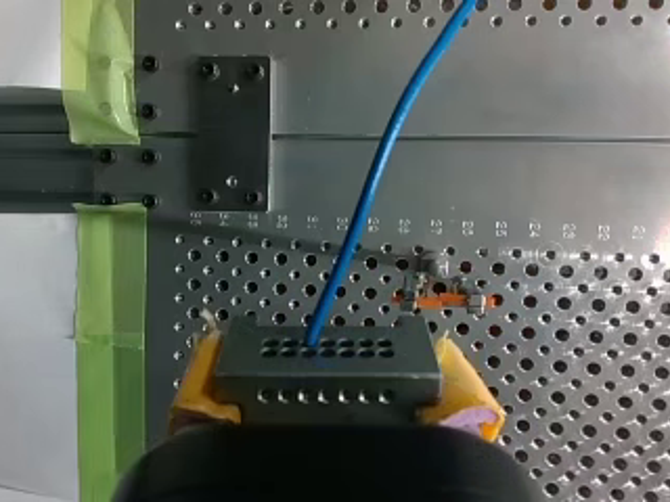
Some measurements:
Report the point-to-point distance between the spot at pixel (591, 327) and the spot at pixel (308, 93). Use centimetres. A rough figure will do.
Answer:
Approx. 23 centimetres.
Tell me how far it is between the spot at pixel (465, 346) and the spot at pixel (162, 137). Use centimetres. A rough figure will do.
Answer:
Approx. 24 centimetres.
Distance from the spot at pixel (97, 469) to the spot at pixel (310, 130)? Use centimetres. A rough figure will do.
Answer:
Approx. 28 centimetres.
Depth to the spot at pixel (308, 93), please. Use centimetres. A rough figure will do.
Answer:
Approx. 41 centimetres.
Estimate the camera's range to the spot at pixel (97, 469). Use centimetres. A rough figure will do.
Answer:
Approx. 44 centimetres.
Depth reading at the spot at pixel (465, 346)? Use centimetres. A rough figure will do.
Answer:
Approx. 41 centimetres.
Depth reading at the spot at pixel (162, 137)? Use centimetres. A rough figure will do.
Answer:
Approx. 42 centimetres.
